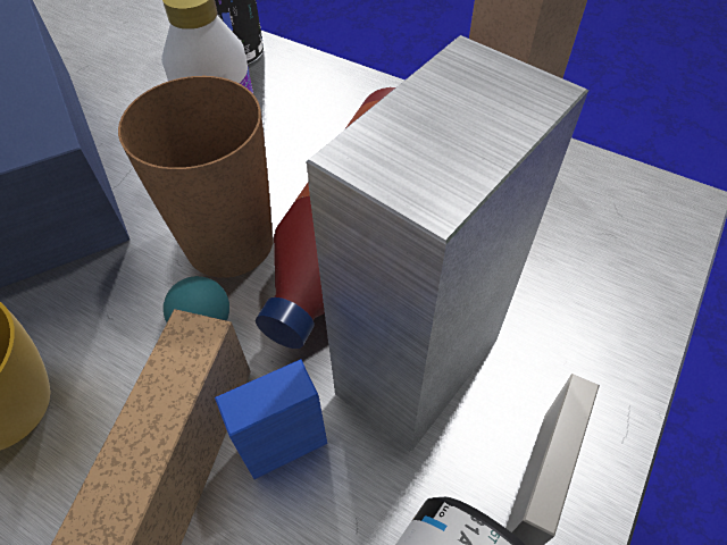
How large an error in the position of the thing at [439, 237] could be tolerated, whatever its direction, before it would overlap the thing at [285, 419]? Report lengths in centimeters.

1.6 centimetres.

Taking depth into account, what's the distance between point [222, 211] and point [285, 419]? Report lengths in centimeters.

12.5 centimetres.

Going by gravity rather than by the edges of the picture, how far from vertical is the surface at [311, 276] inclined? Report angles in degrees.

54 deg.

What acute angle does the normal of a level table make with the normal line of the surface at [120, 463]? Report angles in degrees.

0 deg.

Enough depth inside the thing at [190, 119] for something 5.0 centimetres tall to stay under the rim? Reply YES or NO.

YES.

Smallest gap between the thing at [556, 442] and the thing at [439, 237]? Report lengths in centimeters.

4.6 centimetres.

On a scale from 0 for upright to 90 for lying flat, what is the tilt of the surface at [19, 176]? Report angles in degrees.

0 deg.

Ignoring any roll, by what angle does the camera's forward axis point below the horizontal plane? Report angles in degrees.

55 deg.

